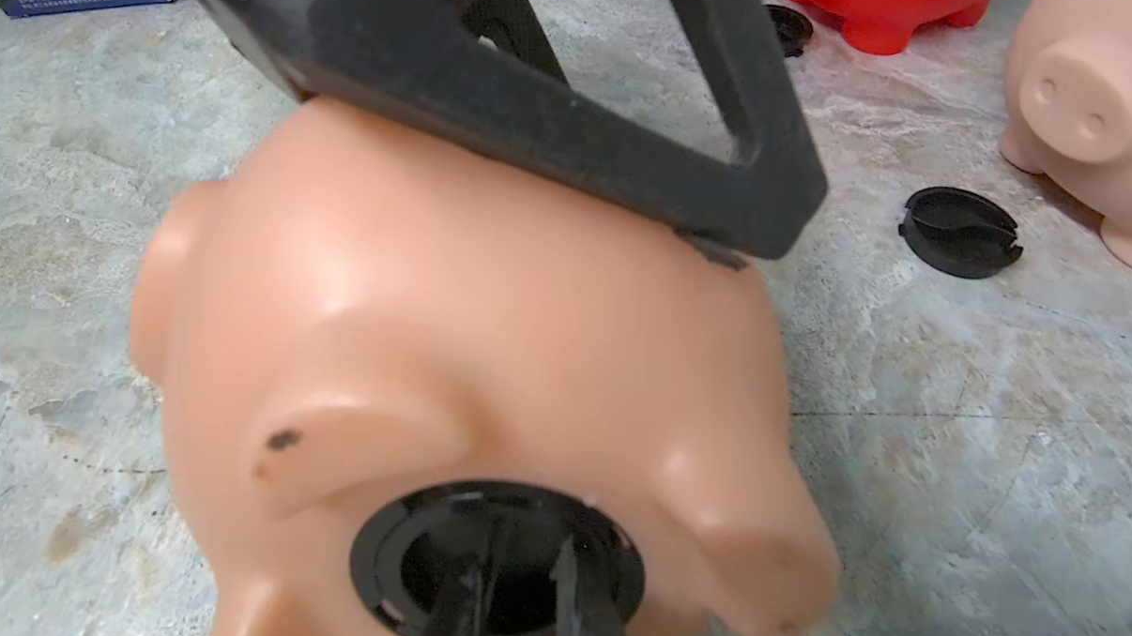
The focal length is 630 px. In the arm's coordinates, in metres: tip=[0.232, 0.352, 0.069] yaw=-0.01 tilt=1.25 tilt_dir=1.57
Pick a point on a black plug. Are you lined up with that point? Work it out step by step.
Black plug: pixel (384, 571)
Where the gripper would land, going straight down: (511, 588)
Offset right in the picture ≈ -0.018 m
Offset up in the picture ≈ -0.001 m
Picture right, in the arm's axes = (cos(yaw), sin(yaw)) = (cos(-0.01), sin(-0.01)) = (1.000, -0.010)
Picture up, in the arm's axes = (-sin(yaw), cos(yaw)) = (0.010, 1.000)
Move = offset right × picture right + offset up × picture up = -0.018 × (1.000, -0.010) + (-0.001) × (0.010, 1.000) = (-0.018, -0.001) m
Target = tip + move = (0.232, 0.352) + (-0.018, -0.001) = (0.214, 0.351) m
Distance to move = √((-0.018)² + (-0.001)²) = 0.018 m
Lined up (within 0.02 m)? 0.018 < 0.02, so yes
